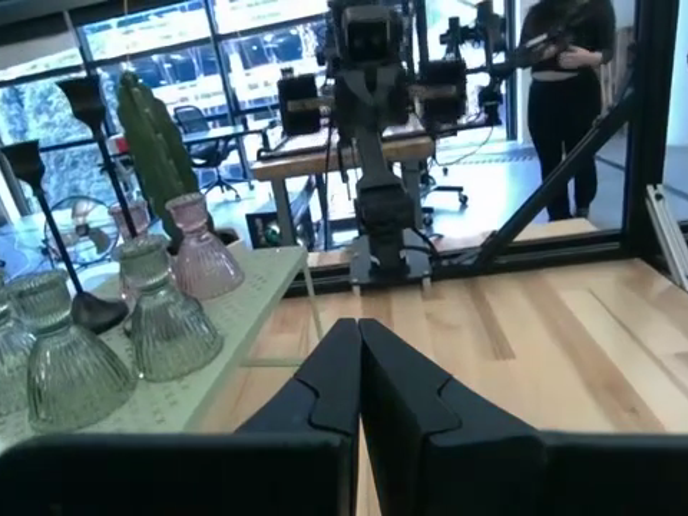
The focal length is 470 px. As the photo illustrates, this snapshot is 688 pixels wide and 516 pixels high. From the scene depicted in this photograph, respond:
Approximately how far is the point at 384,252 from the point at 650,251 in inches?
15.10

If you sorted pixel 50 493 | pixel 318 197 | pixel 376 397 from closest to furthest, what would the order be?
pixel 50 493 < pixel 376 397 < pixel 318 197

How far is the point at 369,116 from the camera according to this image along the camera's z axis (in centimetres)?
46.8

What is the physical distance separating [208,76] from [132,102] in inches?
155.66

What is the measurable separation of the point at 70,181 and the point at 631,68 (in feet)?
15.579

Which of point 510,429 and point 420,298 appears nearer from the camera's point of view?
point 510,429

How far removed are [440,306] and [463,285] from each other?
6.9 cm

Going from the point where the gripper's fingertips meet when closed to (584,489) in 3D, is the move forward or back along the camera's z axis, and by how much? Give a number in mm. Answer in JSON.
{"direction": "back", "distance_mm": 73}

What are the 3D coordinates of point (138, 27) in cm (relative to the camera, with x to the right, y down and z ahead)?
(-183.2, -204.8, 402.4)

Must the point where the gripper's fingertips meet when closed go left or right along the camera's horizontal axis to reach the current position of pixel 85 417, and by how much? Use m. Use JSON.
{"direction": "left", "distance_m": 0.171}

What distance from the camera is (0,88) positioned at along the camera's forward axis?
4.151m

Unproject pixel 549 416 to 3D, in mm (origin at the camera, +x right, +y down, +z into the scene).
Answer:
(194, 150, 446)

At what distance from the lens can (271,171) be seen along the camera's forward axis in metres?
2.038

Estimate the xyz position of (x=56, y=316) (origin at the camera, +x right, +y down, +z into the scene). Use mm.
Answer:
(-185, 37, 286)

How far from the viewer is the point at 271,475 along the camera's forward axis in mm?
35

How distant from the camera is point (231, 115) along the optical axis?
421.7cm

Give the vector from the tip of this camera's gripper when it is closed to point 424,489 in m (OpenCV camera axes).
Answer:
(0.007, 0.010, -0.049)

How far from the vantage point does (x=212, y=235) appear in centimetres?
45.2

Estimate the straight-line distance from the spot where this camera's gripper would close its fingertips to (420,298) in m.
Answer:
0.606

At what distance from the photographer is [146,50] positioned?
161.02 inches

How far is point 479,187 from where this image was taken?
374.7 cm

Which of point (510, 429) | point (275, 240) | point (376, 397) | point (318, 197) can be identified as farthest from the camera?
point (318, 197)

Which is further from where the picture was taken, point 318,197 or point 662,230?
point 318,197

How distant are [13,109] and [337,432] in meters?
5.399

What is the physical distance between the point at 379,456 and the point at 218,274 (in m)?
0.382

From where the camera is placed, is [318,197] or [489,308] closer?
[489,308]

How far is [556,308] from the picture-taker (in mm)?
620
